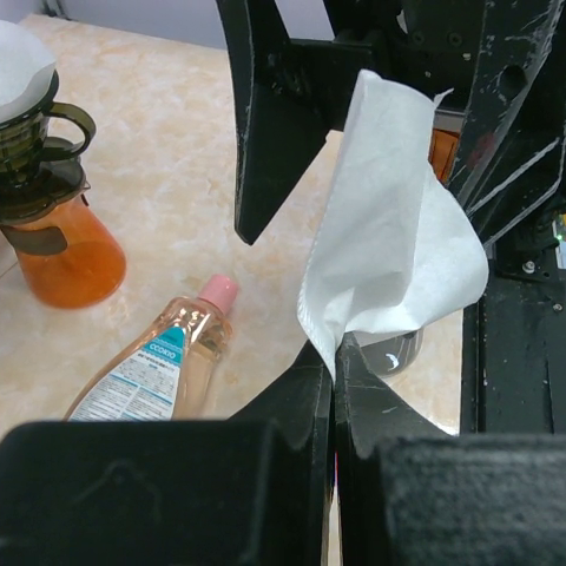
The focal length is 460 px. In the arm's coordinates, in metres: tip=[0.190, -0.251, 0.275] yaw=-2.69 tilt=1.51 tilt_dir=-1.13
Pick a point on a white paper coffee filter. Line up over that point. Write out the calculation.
White paper coffee filter: at (0, 65)
Where the gripper would land: (333, 343)
Offset right in the picture ≈ -0.200 m
Offset up in the picture ≈ 0.196 m
Picture right, in the arm's axes = (cos(yaw), sin(yaw)) = (cos(-2.69), sin(-2.69)) = (-0.900, -0.436)
Picture up, in the arm's axes = (-sin(yaw), cos(yaw)) = (0.436, -0.900)
Move = offset right × picture right + offset up × picture up = -0.200 × (-0.900, -0.436) + 0.196 × (0.436, -0.900) = (0.265, -0.089) m
Target = tip + move = (0.190, -0.251) + (0.265, -0.089) = (0.455, -0.340) m
Distance to move = √(0.265² + (-0.089)²) = 0.280 m
Lined up before moving (within 0.02 m)? 0.280 ≥ 0.02, so no
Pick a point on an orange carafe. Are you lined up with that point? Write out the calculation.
Orange carafe: at (79, 276)
Where the gripper would land: (333, 343)
Offset right in the picture ≈ -0.219 m
Offset up in the picture ≈ 0.176 m
Picture right, in the arm's axes = (cos(yaw), sin(yaw)) = (cos(-2.69), sin(-2.69)) = (-0.900, -0.436)
Picture up, in the arm's axes = (-sin(yaw), cos(yaw)) = (0.436, -0.900)
Move = offset right × picture right + offset up × picture up = -0.219 × (-0.900, -0.436) + 0.176 × (0.436, -0.900) = (0.274, -0.063) m
Target = tip + move = (0.190, -0.251) + (0.274, -0.063) = (0.464, -0.314) m
Distance to move = √(0.274² + (-0.063)²) = 0.281 m
Lined up (within 0.02 m)? 0.281 ≥ 0.02, so no
